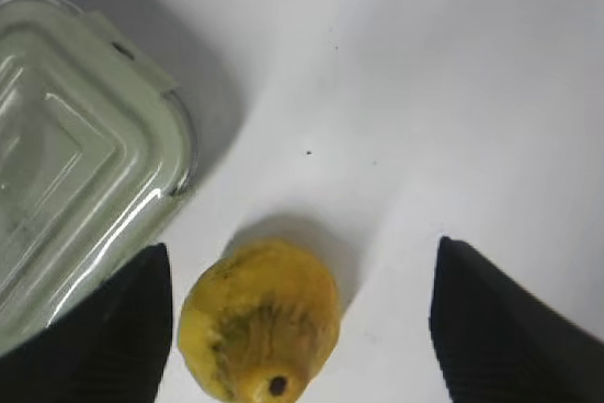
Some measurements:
Question: How far is the pear at (262, 325) laterally from where the fingertips are?
Answer: Left: 1.4 centimeters.

Question: quick one: wrist camera frame, up or down for the fingers to point at the pear at (262, 325)
Answer: Down.

Question: How far ahead of your fingertips is the pear at (262, 325), counting only the way the gripper faces?
Answer: 6.1 centimeters.

